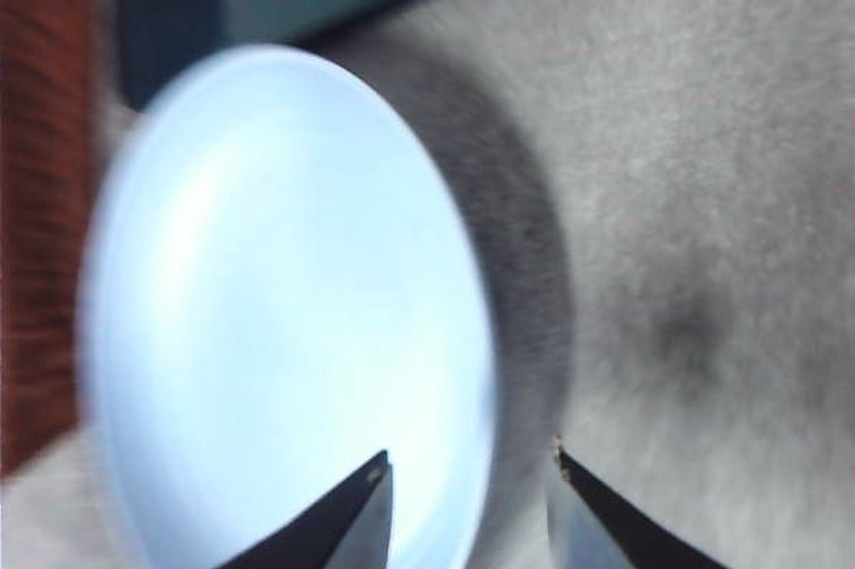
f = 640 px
**Question:** What distance along the pointing axis separates the jaws from the blue plate at (274, 346)?
**Answer:** Approximately 0.108 m.

**Question:** Is the blue plate at (274, 346) sitting left or right of the fingertips?
**Answer:** Left.

